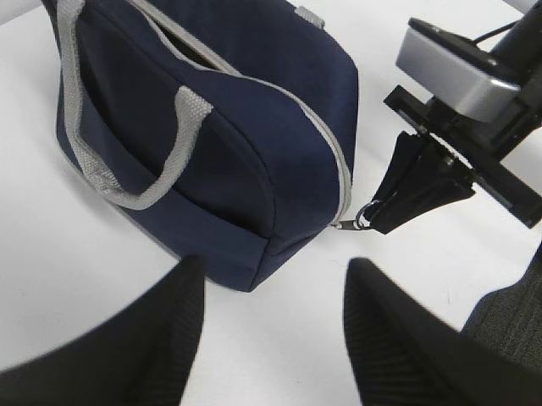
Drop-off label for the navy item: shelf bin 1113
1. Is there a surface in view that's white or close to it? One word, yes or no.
Yes
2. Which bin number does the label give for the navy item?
The label says the navy item goes in bin 1113.
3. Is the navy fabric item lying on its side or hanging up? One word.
Lying
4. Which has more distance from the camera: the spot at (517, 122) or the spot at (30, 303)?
The spot at (30, 303)
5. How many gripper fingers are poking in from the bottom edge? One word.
Two
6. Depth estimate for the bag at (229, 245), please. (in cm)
30.8 centimetres
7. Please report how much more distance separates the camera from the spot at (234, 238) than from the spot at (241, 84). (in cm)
6.9 centimetres
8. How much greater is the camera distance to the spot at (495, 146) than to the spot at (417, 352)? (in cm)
18.1 centimetres
